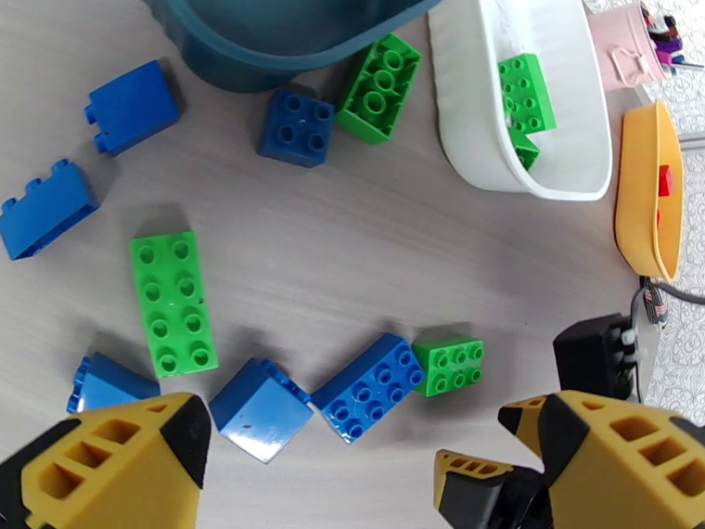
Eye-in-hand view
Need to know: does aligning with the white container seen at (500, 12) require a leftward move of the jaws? No.
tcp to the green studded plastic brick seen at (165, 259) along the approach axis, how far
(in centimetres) 7.5 cm along the approach axis.
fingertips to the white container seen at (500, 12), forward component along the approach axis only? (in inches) 12.1 in or so.
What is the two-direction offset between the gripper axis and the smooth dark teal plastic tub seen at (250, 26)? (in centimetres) Go 6.3 cm left and 10.4 cm up.
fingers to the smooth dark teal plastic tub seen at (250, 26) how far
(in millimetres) approx 204 mm
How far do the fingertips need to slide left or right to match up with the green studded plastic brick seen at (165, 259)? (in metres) My estimate is 0.086 m left.
